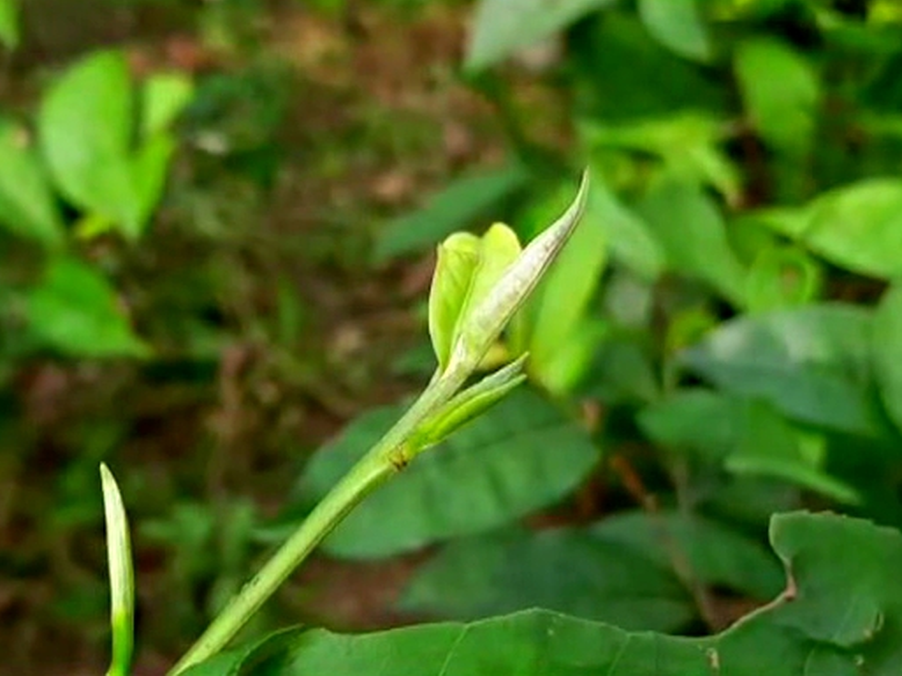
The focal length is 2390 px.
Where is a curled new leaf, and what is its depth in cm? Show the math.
Location: (514, 286)
Edges: (452, 361), (588, 176)
Size in the image = √((588 - 452)² + (361 - 176)²) = 230 px
Actual size ≈ 2.5 cm
Depth = focal length · actual size / size in the image = 2390 · 2.5 / 230 = 26.0 cm
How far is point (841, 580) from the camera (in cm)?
30.7
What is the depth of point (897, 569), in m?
0.310
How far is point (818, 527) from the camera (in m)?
0.305
